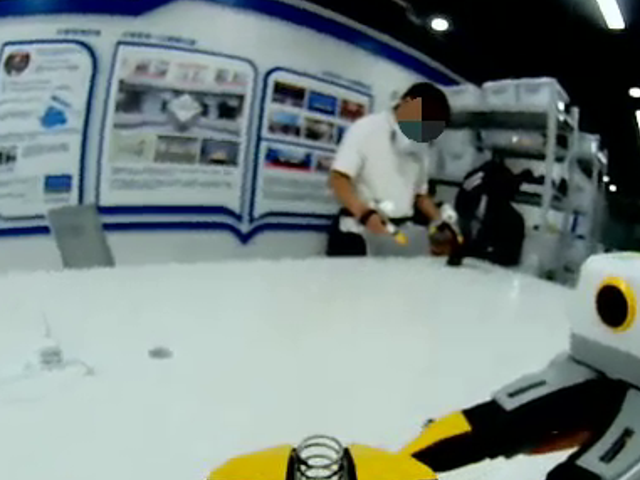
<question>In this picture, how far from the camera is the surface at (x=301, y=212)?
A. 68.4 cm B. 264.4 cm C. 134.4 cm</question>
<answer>B. 264.4 cm</answer>
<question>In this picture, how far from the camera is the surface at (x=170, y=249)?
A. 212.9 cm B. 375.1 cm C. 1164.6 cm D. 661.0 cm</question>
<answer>A. 212.9 cm</answer>
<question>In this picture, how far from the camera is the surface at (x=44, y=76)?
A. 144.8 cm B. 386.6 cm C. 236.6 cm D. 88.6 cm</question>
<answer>A. 144.8 cm</answer>
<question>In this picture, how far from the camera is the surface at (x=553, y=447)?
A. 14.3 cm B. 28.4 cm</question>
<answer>A. 14.3 cm</answer>
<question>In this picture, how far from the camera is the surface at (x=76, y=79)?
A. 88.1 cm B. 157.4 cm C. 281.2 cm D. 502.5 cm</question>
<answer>B. 157.4 cm</answer>
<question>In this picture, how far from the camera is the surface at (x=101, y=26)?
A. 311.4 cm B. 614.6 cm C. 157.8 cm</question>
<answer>C. 157.8 cm</answer>
